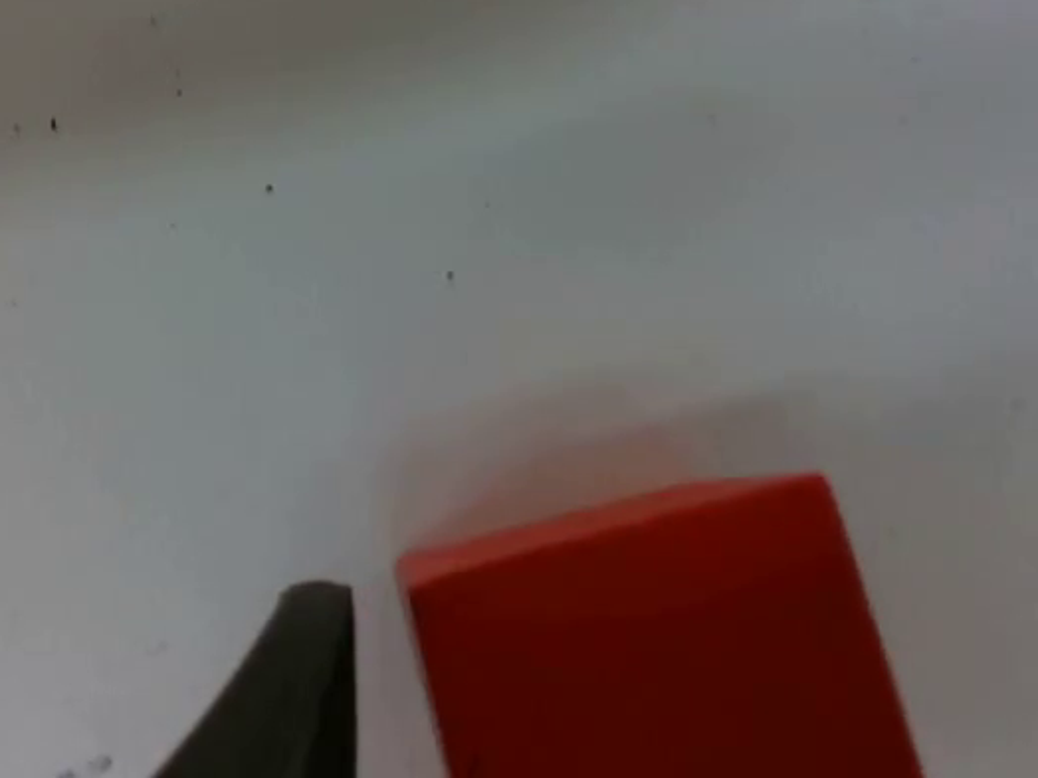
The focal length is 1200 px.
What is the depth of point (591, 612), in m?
0.122
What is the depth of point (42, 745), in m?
0.165
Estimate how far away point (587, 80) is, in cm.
18.2
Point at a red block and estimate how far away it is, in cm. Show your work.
Location: (684, 630)
Edges: (438, 721), (870, 613)
Apparent size = √((870 − 438)² + (721 − 613)²) = 445 px
True size ≈ 4.5 cm
Distance = focal length × true size ÷ apparent size = 1200 × 4.5 ÷ 445 = 12.1 cm
